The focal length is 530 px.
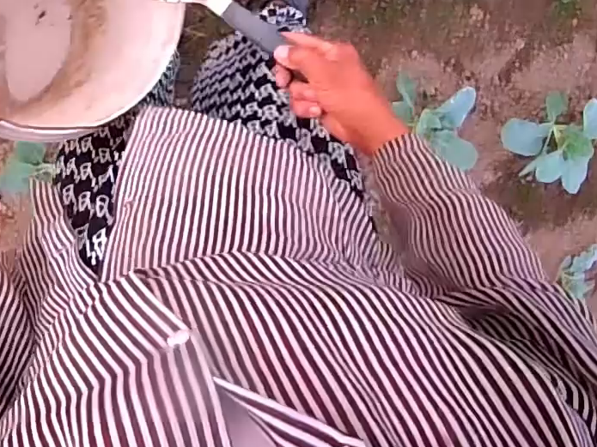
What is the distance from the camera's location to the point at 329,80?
450 millimetres

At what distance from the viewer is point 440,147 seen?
122.6 centimetres

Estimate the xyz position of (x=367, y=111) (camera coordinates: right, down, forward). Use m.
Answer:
(0.062, -0.095, 0.454)

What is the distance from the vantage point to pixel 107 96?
23.16 inches

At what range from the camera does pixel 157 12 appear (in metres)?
0.564

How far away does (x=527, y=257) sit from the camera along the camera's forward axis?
0.406 m

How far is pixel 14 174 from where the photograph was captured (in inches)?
43.52

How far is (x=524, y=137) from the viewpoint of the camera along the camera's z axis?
126.8 centimetres

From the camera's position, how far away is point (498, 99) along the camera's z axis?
1.297 m

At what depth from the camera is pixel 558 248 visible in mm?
1657

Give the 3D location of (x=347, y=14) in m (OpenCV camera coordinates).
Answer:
(0.133, -0.478, 1.167)
